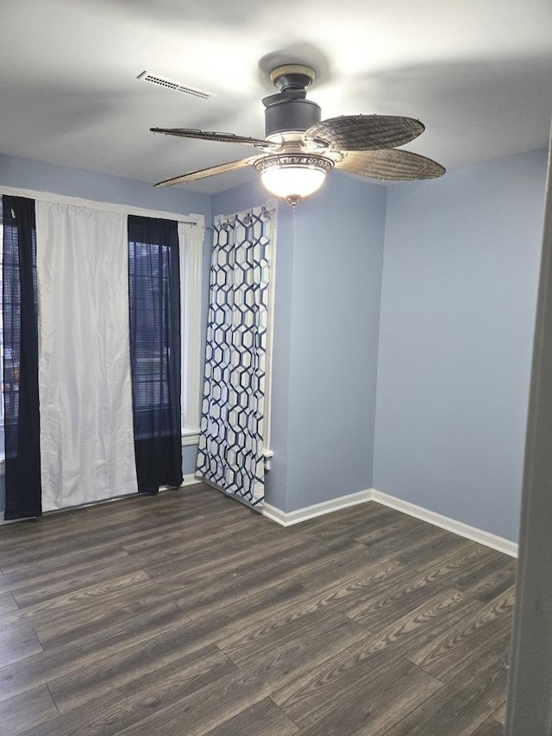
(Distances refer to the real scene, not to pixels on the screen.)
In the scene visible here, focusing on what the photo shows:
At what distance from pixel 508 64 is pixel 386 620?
8.15ft

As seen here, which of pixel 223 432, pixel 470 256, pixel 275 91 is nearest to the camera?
pixel 275 91

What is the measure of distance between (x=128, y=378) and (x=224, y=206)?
1585 mm

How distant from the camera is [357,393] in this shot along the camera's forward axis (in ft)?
12.6

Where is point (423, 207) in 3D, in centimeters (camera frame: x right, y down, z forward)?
(106, -115, 356)

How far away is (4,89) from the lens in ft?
7.23

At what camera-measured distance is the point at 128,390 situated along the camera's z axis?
385cm

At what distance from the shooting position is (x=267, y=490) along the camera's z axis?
369cm

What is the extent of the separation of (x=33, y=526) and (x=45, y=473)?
0.36 m

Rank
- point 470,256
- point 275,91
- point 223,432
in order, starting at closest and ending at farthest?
point 275,91, point 470,256, point 223,432

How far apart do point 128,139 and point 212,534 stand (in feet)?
8.27

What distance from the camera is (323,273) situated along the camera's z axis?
355 cm

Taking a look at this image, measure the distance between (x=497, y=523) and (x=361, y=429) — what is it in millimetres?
1155

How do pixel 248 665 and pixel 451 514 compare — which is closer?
pixel 248 665

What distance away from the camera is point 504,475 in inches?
125

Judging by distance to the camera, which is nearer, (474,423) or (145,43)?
(145,43)

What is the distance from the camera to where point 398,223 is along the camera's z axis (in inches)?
148

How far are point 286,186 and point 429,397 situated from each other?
213cm

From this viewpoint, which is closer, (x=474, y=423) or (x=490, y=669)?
(x=490, y=669)

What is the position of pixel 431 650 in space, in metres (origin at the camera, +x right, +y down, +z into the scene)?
(0.70, 1.27, 2.23)

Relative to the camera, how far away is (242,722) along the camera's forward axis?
182cm

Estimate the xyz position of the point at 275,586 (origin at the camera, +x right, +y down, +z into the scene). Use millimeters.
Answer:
(-2, 1198, 2729)

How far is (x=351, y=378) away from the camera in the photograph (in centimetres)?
380
